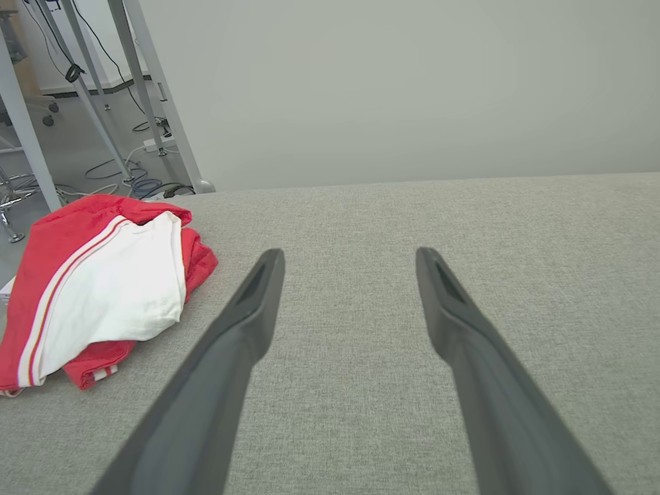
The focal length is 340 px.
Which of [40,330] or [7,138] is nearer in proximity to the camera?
[40,330]

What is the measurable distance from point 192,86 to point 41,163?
60.7cm

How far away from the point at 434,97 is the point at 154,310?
545mm

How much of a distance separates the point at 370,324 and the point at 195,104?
0.585 metres

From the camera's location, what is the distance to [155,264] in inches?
11.10

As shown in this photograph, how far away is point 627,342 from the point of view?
23.0 centimetres

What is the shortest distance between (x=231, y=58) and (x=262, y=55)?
0.187ft

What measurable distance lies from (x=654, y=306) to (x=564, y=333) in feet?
0.274

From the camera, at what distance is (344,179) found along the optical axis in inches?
27.84

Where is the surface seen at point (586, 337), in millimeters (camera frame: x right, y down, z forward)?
(185, 65, 237)

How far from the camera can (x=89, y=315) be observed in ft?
0.820

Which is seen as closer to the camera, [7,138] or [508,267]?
[508,267]

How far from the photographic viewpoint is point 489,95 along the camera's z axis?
1.844 ft

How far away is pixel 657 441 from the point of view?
18.5 centimetres

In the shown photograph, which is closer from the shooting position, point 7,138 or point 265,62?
point 265,62

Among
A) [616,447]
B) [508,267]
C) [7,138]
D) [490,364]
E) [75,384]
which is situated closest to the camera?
[490,364]

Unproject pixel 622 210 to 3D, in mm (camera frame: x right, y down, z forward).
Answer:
(319, -41, 351)

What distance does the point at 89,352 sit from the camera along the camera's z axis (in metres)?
0.243

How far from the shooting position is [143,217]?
1.091 feet

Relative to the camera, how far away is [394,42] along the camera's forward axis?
1.730 ft

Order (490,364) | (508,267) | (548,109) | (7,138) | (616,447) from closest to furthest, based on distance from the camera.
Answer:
1. (490,364)
2. (616,447)
3. (508,267)
4. (548,109)
5. (7,138)

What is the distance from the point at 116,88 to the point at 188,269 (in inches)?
120.51

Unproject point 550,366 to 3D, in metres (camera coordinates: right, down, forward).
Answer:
(0.149, 0.081, 0.224)
